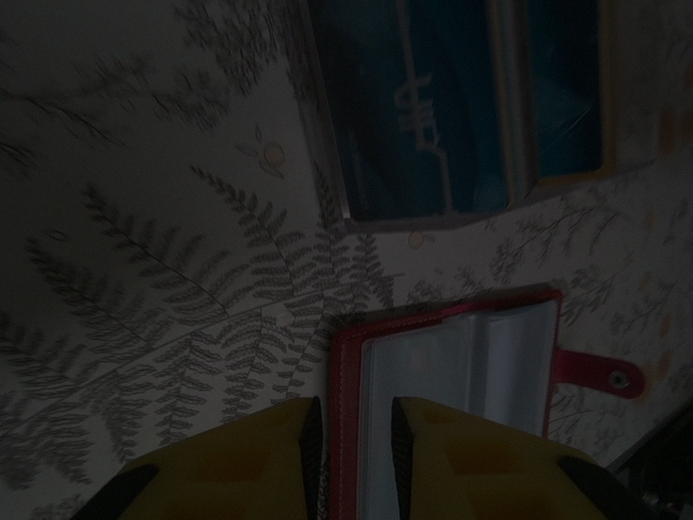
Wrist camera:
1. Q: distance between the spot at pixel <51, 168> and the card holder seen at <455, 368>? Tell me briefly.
That's roughly 6.6 inches.
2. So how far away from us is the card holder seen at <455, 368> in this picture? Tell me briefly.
7.6 inches from the camera.
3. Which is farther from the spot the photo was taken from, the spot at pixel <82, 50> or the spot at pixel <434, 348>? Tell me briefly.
My answer is the spot at pixel <434, 348>.
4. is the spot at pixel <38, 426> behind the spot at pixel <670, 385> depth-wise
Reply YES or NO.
NO
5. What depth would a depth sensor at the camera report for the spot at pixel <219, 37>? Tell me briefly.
It's about 5.1 inches away.
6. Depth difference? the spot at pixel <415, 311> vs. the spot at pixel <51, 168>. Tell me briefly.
Around 3.2 inches, I think.
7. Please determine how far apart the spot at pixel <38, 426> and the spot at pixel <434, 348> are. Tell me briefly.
It's about 5.5 inches.
